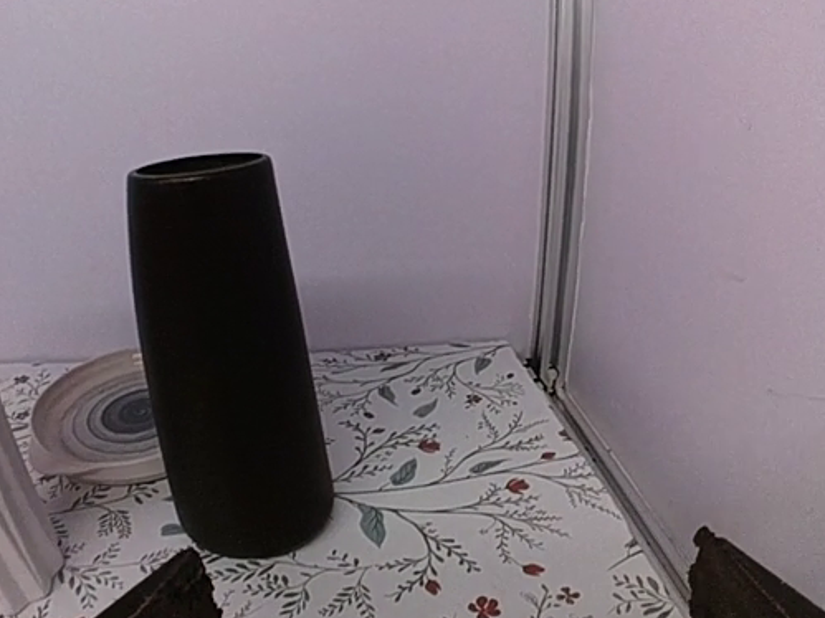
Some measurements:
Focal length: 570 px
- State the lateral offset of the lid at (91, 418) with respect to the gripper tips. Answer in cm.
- Left by 28.3cm
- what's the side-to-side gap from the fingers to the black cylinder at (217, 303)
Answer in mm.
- Left by 101mm
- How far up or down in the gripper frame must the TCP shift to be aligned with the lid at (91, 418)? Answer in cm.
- Down by 16.5cm
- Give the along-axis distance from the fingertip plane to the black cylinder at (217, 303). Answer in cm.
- 14.9cm
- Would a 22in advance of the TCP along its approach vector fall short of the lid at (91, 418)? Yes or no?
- No
